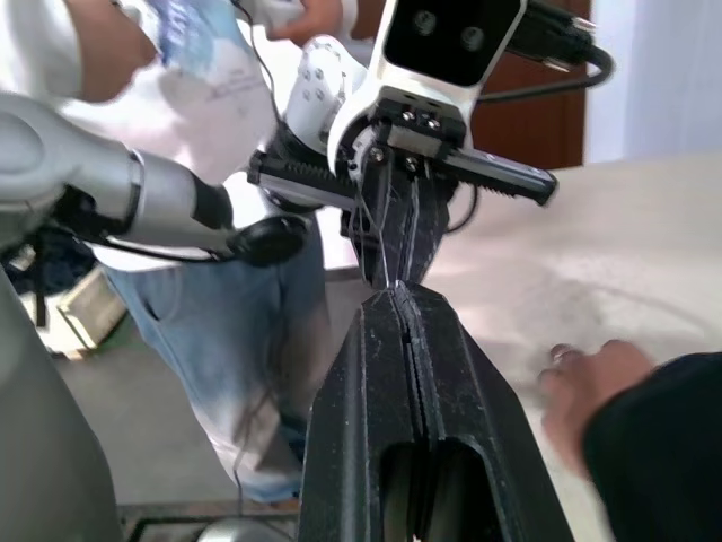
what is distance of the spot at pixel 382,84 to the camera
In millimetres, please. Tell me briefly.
Estimated at 181 millimetres.
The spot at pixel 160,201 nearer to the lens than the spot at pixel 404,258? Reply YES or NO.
NO
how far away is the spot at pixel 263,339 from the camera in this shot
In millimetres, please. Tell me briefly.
Somewhere near 725 millimetres.
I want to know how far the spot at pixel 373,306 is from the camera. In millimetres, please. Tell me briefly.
Looks like 83 millimetres.
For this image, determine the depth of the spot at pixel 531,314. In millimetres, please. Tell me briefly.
About 410 millimetres.
